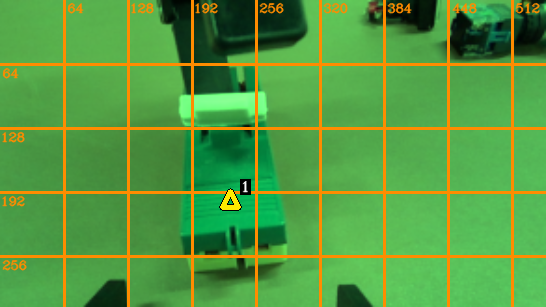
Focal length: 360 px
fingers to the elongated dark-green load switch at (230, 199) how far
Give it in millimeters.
About 49 mm.

